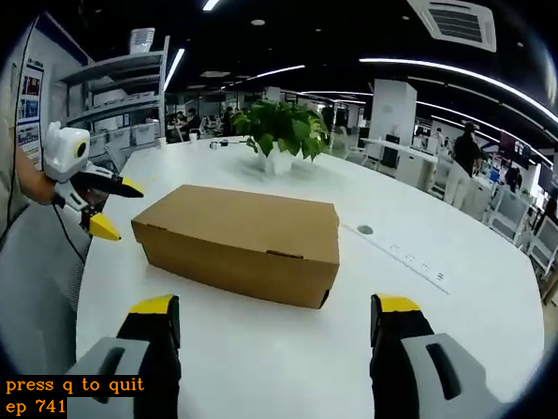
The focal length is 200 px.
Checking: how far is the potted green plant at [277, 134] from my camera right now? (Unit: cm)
64.4 cm
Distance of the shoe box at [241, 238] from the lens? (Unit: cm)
22.6 cm
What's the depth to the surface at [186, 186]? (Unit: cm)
36.4 cm
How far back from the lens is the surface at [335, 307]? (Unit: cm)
24.4 cm
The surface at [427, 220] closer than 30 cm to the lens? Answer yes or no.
No
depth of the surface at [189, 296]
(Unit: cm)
24.3 cm
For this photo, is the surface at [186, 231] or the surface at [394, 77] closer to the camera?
The surface at [186, 231]
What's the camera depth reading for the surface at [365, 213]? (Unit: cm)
50.8 cm
